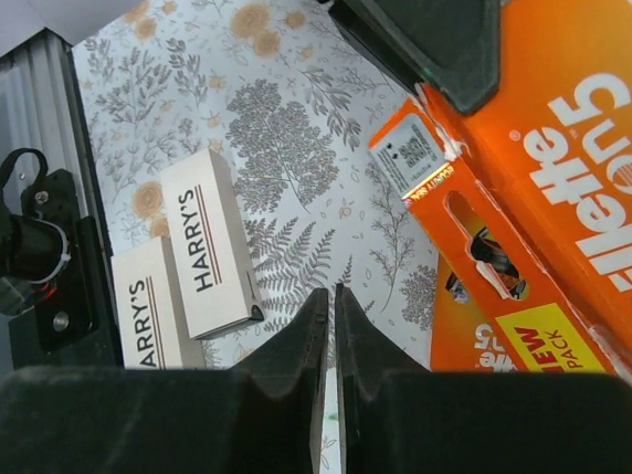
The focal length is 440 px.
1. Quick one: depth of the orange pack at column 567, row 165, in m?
I'd estimate 0.107 m.
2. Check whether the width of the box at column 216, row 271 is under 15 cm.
yep
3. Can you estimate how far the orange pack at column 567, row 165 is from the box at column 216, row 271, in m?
Approximately 0.306 m.
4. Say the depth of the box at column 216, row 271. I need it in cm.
Roughly 36.6 cm.
